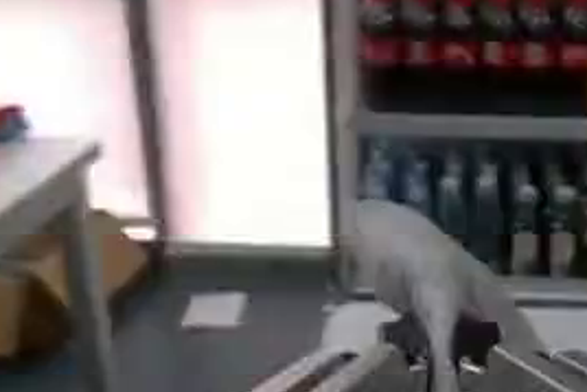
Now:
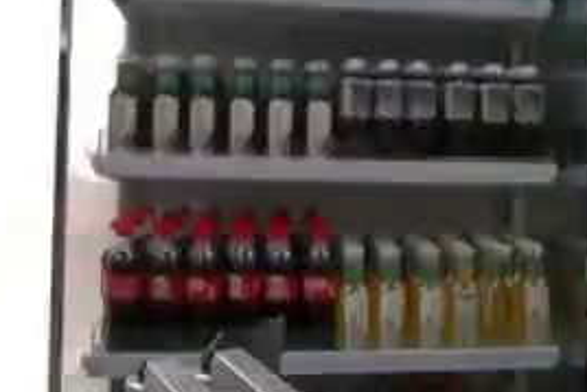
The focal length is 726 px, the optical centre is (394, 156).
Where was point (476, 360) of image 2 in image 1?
out of view
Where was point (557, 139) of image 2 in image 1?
out of view
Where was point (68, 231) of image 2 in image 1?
out of view
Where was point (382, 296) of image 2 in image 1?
out of view
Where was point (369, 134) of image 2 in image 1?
out of view
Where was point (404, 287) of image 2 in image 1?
out of view
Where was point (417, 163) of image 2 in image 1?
out of view
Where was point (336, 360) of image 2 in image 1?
out of view
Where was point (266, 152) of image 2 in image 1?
out of view
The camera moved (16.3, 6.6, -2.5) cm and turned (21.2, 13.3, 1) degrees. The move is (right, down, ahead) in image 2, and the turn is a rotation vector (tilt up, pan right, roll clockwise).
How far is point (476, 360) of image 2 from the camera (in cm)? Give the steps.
Same point in image 1: out of view, so can't triangulate
Estimated depth ~ 136.5 cm
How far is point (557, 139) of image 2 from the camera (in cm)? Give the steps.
Same point in image 1: out of view, so can't triangulate
Estimated depth ~ 147.2 cm
